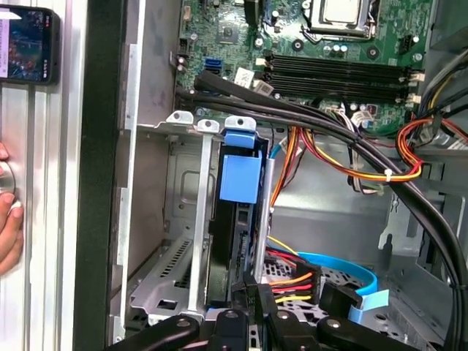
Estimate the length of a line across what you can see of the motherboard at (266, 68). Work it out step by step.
Actual size ≈ 24.4 cm
Endpoints: (178, 68), (422, 68)
Size in the image = 422 - 178 = 244 px
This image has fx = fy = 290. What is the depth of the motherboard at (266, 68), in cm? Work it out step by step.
Distance from the camera = focal length * actual size / size in the image = 290 * 24.4 / 244 = 29.0 cm
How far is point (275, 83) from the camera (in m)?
0.291
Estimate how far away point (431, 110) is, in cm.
27.8
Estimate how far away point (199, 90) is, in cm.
28.8
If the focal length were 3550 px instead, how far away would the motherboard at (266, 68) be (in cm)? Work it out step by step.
Distance from the camera = focal length * actual size / size in the image = 3550 * 24.4 / 244 = 355.0 cm
